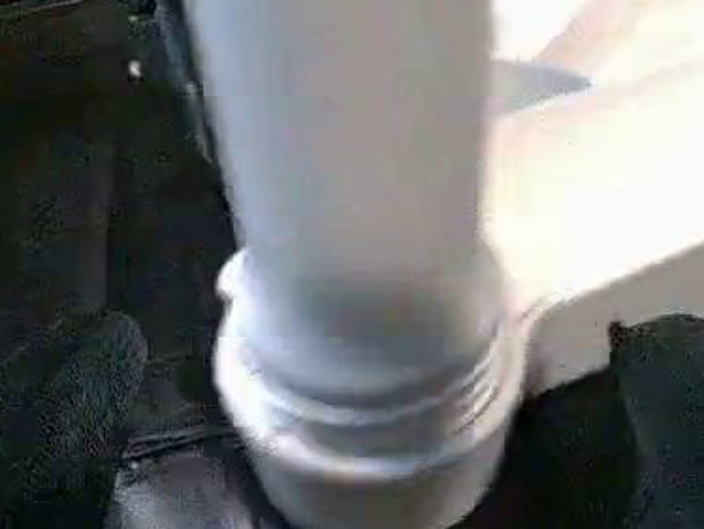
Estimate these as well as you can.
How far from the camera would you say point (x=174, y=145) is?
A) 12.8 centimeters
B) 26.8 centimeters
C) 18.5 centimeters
B) 26.8 centimeters
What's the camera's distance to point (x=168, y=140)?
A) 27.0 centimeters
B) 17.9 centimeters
A) 27.0 centimeters
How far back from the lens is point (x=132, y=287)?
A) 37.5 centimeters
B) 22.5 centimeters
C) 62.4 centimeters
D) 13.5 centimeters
B) 22.5 centimeters
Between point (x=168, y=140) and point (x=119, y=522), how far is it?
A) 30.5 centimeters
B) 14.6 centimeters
B) 14.6 centimeters
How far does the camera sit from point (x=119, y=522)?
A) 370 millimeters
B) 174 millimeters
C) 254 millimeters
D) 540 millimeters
B) 174 millimeters
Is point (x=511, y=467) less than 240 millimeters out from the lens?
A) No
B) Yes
B) Yes
